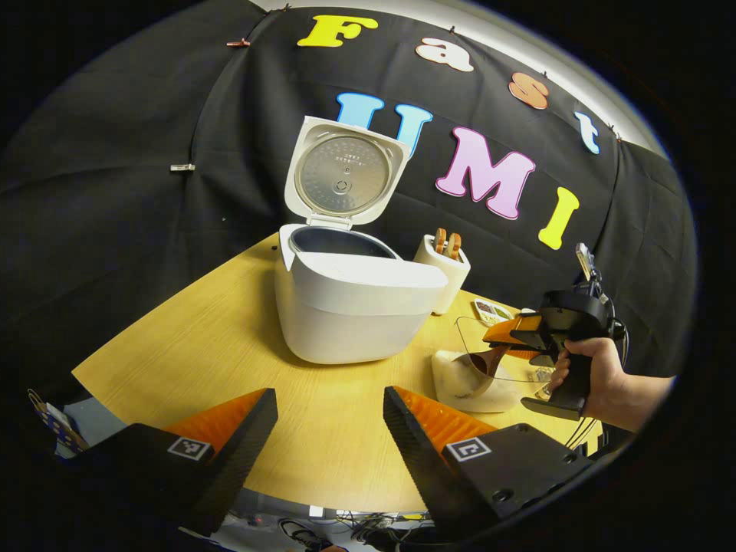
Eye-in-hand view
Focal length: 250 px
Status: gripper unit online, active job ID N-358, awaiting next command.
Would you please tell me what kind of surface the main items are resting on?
A light wood-coloured table

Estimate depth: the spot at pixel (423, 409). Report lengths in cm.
11.3 centimetres

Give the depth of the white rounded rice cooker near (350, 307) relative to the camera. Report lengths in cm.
28.9 centimetres

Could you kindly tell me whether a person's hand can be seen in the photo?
Yes, on the right side.

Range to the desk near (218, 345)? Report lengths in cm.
30.6 centimetres

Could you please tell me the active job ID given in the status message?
N-358

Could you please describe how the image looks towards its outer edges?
The view is strongly curved by a wide-angle lens, and the corners are dark.

